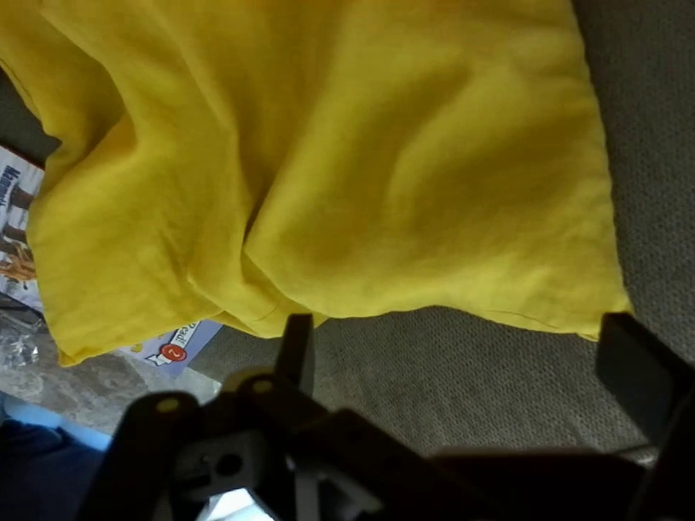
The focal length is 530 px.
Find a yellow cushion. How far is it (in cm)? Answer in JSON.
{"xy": [329, 160], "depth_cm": 27.0}
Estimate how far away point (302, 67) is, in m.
0.266
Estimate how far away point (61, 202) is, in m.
0.321
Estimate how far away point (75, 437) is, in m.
1.297
